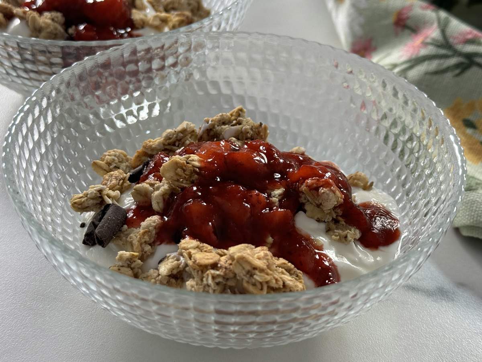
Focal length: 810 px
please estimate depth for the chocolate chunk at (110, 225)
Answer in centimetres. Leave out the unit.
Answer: 26.2
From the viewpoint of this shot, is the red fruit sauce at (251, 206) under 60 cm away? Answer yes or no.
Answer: yes
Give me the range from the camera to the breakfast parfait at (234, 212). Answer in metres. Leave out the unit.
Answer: 0.259
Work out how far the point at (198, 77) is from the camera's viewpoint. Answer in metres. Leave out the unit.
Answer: 0.338
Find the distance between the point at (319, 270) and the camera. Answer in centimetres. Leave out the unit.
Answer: 25.5
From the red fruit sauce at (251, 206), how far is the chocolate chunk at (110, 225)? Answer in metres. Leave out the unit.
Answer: 0.046
